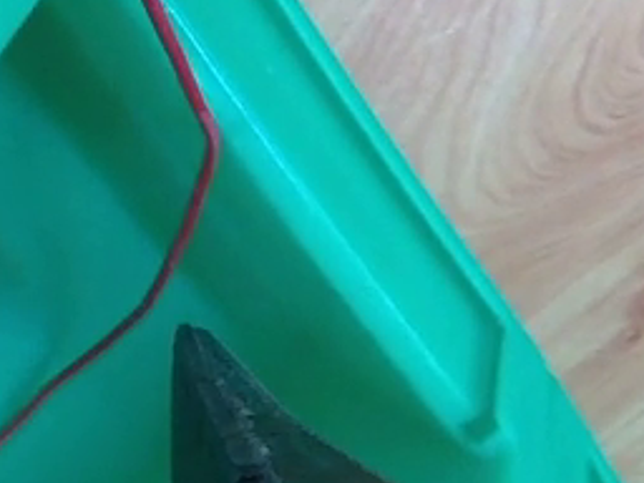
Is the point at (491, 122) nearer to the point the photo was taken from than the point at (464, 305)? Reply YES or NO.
NO.
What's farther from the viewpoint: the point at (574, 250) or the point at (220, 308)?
The point at (574, 250).
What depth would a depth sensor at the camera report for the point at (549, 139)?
Around 0.216 meters.
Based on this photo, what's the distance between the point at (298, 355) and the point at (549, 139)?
Around 0.066 meters.
